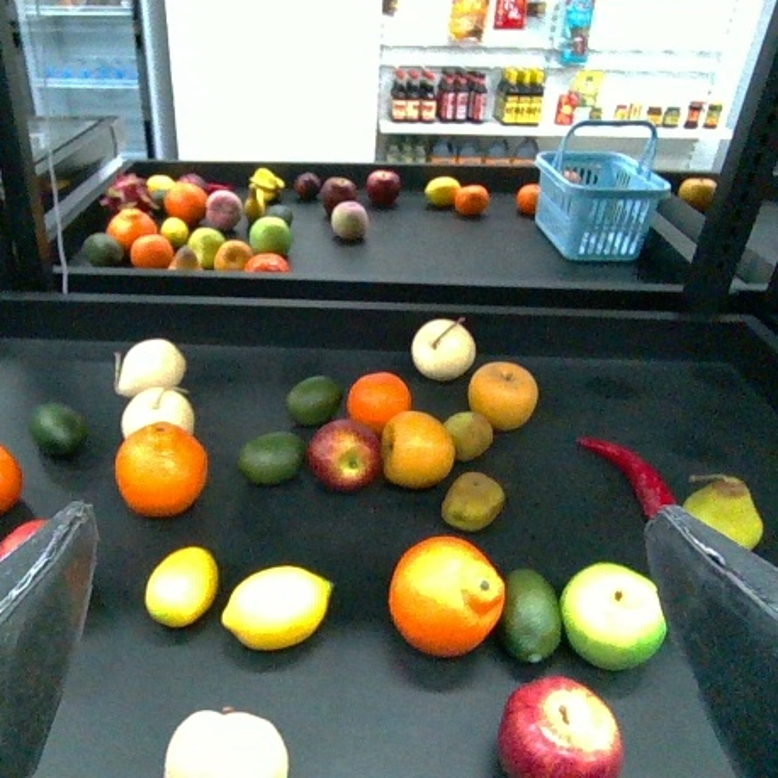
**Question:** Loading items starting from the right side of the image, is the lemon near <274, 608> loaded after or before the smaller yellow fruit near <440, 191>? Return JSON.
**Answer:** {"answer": "after"}

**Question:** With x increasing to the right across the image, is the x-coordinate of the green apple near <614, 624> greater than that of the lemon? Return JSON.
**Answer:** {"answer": "yes"}

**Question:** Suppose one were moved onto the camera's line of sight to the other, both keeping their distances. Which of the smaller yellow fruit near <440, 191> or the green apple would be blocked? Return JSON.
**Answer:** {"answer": "the smaller yellow fruit"}

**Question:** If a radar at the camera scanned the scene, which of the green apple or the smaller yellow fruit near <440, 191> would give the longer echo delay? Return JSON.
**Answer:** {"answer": "the smaller yellow fruit"}

